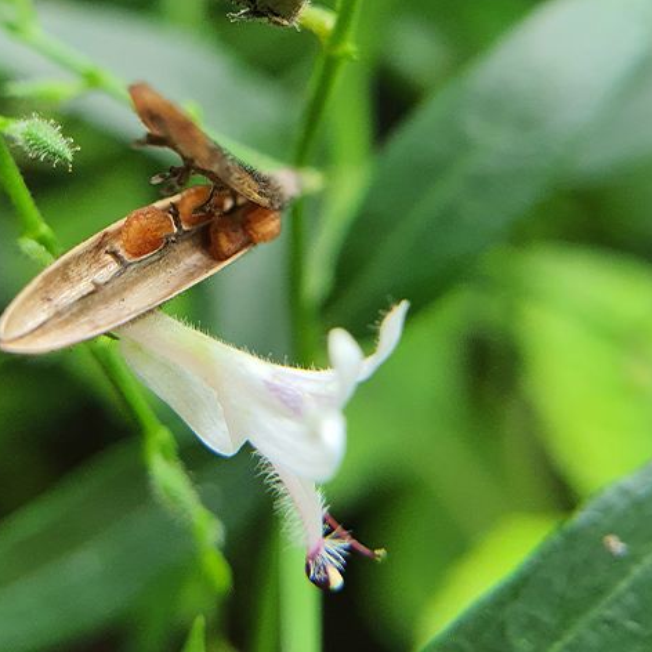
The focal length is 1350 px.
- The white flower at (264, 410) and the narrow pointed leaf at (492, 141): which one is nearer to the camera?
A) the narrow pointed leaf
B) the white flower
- B
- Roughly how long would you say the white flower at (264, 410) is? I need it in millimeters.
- 20 mm
